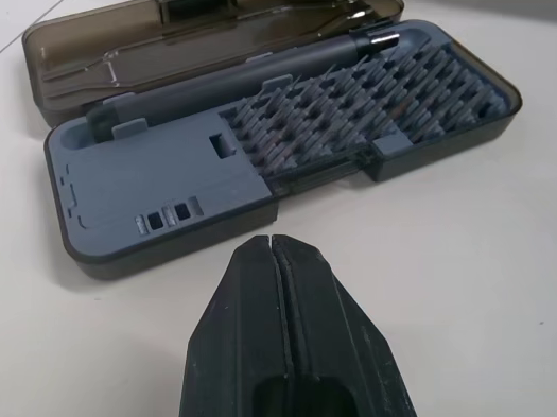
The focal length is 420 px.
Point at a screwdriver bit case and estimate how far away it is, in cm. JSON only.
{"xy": [203, 104], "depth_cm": 18.7}
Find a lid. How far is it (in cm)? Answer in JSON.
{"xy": [143, 45], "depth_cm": 22.9}
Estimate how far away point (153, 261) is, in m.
0.157
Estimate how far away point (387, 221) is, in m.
0.165
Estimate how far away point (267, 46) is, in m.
0.226
